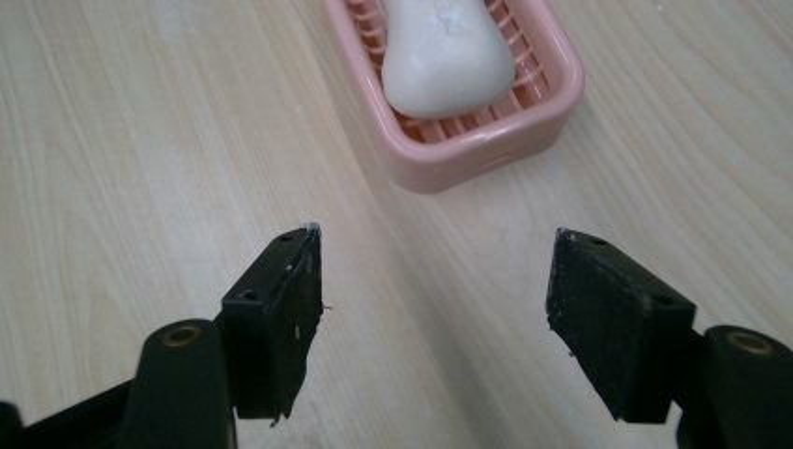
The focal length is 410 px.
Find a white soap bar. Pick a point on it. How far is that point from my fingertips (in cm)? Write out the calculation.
Where the fingertips would meet: pixel (427, 255), depth ≈ 11.2 cm
White soap bar: pixel (447, 64), depth ≈ 14.1 cm
Ahead = object depth − fingertip depth = 14.1 − 11.2 = 2.9 cm
Right of the fingertips ≈ 1.0 cm
Down from the fingertips ≈ -6.5 cm
Straight-line distance = √(ahead² + right² + down²) = √(2.9² + 1.0² + (-6.5)²) = 7.2 cm
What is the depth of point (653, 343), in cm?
6.8
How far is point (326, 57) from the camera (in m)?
0.200
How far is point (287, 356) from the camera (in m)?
0.075
